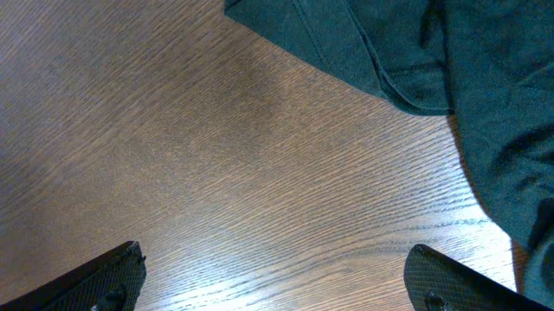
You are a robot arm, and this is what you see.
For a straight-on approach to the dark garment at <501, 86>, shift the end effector 0.119 m right and 0.043 m up.
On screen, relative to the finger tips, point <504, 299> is lower.
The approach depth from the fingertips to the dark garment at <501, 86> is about 0.077 m.
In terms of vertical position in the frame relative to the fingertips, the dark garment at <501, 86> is further up.
